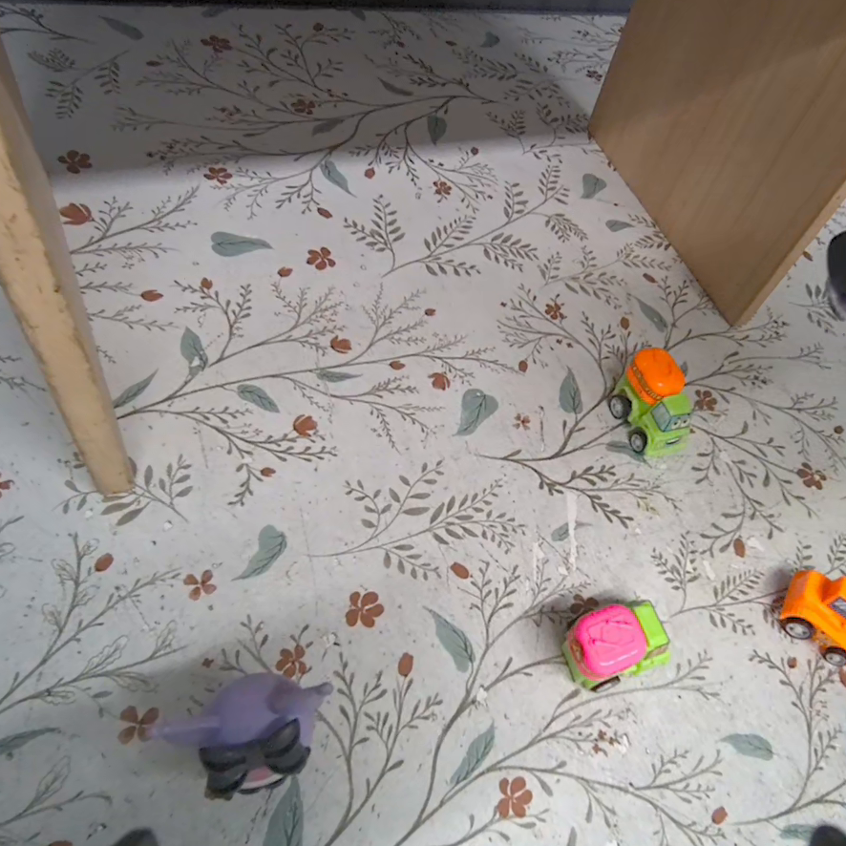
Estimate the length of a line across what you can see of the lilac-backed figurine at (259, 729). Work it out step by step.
Physical size: about 4.9 cm
Endpoints: (202, 762), (331, 689)
Size in pixels = sqrt((331 - 202)^2 + (762 - 689)^2) = 148 px
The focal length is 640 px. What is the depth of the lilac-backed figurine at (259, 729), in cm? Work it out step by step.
Distance = focal length * physical size / size in pixels = 640 * 4.9 / 148 = 21.2 cm
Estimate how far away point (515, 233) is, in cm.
42.6
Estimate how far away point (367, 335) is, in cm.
35.4
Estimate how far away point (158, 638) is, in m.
0.256
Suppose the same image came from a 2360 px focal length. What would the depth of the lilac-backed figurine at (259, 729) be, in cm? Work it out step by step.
Distance = focal length * physical size / size in pixels = 2360 * 4.9 / 148 = 78.1 cm
